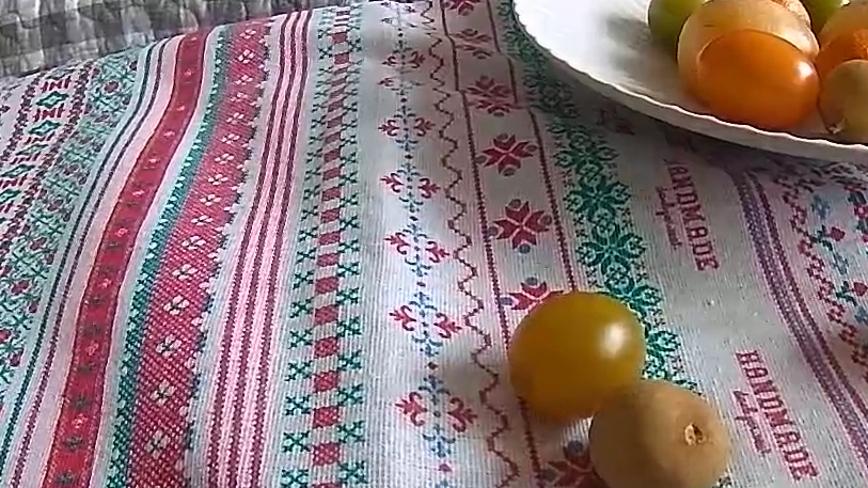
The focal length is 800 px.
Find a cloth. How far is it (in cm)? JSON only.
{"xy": [215, 300], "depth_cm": 20.3}
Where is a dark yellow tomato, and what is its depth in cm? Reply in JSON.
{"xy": [575, 355], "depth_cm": 17.3}
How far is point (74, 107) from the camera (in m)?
0.31
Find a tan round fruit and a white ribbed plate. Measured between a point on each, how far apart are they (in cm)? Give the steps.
Tan round fruit: at (660, 444), depth ≈ 15.6 cm
White ribbed plate: at (590, 22), depth ≈ 28.9 cm
Difference in the image plane ≈ 14.2 cm
Depth difference = 28.9 - 15.6 = 13.3 cm
Distance = √(difference in the image plane² + depth difference²) = √(14.2² + 13.3²) = 19.5 cm
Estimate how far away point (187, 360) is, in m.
0.19
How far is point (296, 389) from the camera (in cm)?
18.4
